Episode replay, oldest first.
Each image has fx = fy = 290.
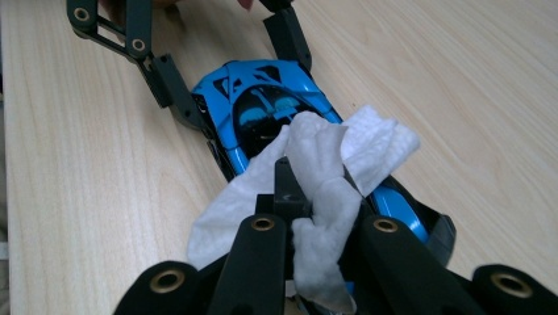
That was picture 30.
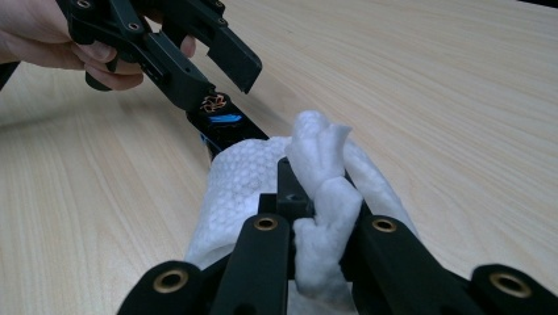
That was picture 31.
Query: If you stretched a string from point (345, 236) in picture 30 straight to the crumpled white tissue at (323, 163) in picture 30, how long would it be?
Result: Around 2.2 centimetres, point to point.
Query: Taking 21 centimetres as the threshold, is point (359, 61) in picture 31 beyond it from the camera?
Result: Yes.
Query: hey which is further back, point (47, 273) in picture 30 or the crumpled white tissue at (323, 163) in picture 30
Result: Point (47, 273) in picture 30, by depth.
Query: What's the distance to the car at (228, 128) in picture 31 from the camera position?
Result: The car at (228, 128) in picture 31 sits about 15.5 centimetres away.
